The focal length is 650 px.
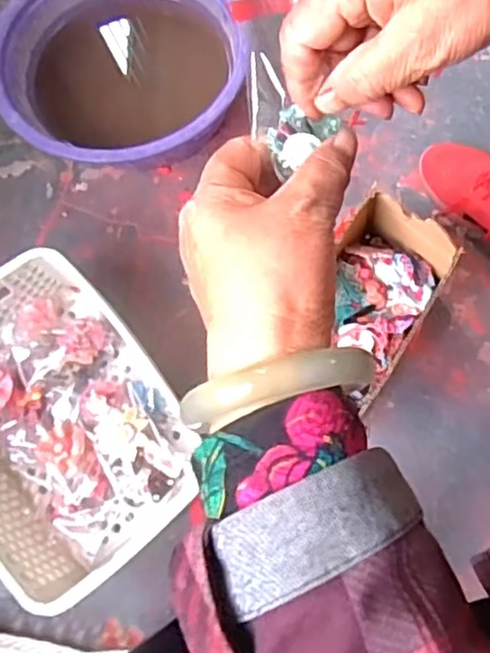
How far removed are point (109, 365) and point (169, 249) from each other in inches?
6.00

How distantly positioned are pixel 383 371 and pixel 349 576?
0.442 meters

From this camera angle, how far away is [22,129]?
731mm

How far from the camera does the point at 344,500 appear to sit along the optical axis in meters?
0.220

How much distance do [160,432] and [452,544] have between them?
12.80 inches

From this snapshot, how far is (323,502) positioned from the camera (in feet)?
0.718

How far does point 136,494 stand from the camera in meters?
0.728

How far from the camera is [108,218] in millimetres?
821

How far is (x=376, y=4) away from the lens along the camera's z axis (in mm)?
235

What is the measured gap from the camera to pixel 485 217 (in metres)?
0.694

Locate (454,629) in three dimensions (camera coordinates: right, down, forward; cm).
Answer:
(7.0, 9.7, 22.4)

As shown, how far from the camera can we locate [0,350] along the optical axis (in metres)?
0.753

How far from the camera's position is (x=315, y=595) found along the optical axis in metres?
0.215

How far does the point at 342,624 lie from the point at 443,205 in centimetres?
62.6

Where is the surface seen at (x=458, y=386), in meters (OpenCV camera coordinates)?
(0.241, 0.065, 0.721)

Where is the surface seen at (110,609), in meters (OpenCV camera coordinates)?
(-0.123, 0.268, 0.735)
